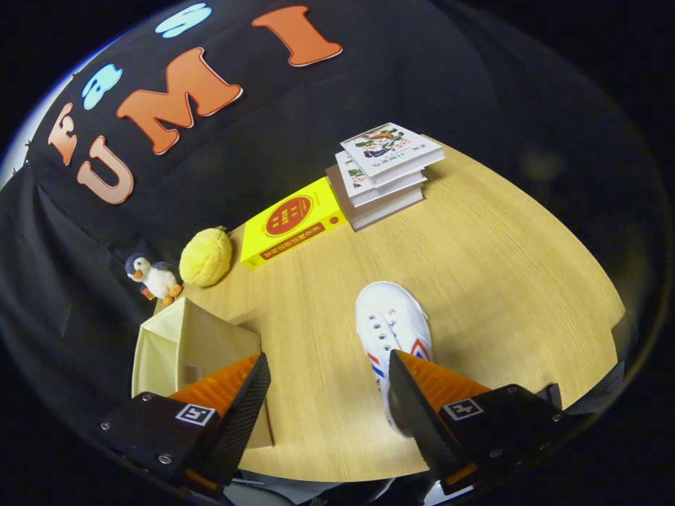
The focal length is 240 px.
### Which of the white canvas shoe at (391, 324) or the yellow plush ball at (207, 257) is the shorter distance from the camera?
The white canvas shoe.

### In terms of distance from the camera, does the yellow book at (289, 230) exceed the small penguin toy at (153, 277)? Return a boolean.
False

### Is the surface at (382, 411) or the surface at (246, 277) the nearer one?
The surface at (382, 411).

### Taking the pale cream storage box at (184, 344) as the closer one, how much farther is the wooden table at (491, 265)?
About 53 mm.

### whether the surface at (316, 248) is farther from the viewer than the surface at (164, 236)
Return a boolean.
False

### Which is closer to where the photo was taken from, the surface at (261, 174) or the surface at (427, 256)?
The surface at (427, 256).

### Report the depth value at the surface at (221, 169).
About 689 mm.

